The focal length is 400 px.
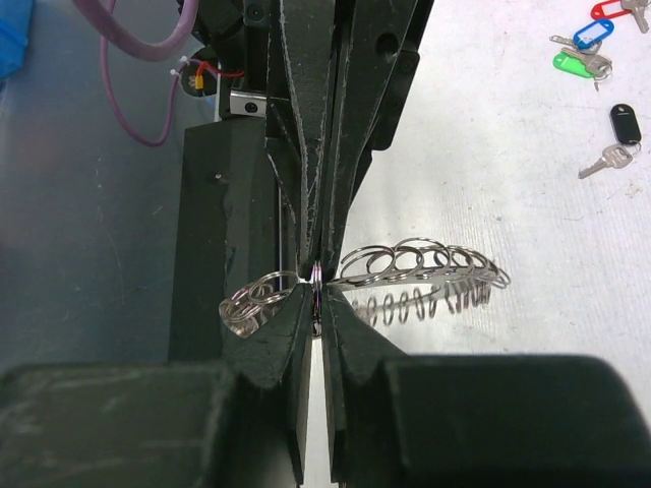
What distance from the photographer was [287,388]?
6.4cm

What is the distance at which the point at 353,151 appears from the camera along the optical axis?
13.5 centimetres

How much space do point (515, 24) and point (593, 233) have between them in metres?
0.272

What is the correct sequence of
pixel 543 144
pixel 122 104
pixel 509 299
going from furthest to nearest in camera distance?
pixel 122 104 → pixel 543 144 → pixel 509 299

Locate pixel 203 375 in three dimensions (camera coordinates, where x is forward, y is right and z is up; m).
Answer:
(0.033, -0.010, -0.011)

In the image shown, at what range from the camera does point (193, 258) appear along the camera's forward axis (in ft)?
1.633

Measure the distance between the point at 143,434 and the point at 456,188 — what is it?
1.455ft

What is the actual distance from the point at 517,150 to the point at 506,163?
0.019 metres

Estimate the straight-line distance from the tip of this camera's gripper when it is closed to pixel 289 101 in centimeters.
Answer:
8.0

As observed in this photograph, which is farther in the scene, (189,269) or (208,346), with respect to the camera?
(189,269)

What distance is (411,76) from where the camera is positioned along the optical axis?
0.168 metres

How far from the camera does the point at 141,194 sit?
55.2cm

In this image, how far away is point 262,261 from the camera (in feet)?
1.549

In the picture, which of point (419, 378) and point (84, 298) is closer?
point (419, 378)

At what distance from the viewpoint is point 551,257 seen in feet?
1.283

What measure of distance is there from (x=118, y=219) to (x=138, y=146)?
11.3 cm

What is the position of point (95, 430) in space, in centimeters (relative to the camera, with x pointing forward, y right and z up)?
(3.0, -1.7, -1.4)

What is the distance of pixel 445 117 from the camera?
1.530 feet

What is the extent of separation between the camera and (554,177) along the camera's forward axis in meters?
0.413

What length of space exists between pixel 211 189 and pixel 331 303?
43.5 centimetres

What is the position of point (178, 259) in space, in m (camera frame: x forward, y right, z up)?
(0.504, -0.182, -0.022)

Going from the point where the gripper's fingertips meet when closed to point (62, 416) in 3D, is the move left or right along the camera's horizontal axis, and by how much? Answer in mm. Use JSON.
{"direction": "left", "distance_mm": 17}

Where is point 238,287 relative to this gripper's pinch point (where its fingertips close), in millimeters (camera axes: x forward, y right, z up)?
(320, -96, -34)

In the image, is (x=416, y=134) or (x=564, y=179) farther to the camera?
(x=416, y=134)

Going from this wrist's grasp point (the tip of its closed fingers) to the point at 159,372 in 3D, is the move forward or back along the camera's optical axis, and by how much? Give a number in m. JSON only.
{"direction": "back", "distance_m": 0.116}

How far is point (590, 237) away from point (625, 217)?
3.8 centimetres

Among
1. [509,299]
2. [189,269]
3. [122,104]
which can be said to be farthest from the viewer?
[122,104]
